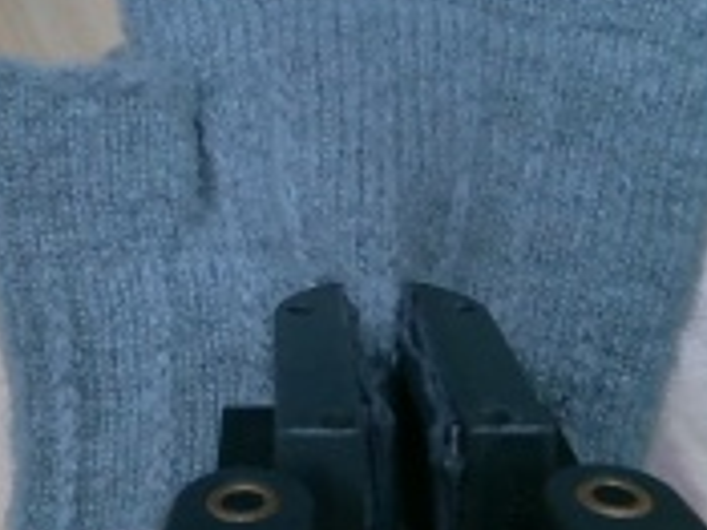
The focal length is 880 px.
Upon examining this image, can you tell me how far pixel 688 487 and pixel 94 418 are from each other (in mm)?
121

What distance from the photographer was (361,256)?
0.109m

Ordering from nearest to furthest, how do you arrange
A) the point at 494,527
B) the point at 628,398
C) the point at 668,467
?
the point at 494,527
the point at 628,398
the point at 668,467

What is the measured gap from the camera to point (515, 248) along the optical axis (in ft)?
0.372

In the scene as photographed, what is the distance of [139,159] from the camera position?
11.5 centimetres

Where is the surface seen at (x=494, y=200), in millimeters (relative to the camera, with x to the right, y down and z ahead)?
(18, -8, 115)

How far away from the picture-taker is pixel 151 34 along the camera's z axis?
12.2 cm

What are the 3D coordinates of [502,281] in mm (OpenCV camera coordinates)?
(19, 2, 113)

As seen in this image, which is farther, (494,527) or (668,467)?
(668,467)

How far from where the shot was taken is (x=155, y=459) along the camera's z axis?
0.110 metres

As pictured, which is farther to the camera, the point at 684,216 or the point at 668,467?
the point at 668,467

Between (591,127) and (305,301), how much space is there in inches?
1.79

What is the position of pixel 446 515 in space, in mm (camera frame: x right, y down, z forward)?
(8, 22, 76)

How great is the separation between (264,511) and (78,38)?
0.176m

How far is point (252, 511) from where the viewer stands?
67mm

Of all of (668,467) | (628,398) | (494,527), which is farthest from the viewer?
(668,467)

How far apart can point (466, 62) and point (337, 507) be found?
0.068 metres

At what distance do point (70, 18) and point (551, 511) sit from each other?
18.8 centimetres

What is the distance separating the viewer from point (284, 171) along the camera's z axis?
0.114m

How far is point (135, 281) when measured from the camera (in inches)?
4.51

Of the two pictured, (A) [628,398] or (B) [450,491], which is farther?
(A) [628,398]

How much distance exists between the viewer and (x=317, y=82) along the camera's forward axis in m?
0.117
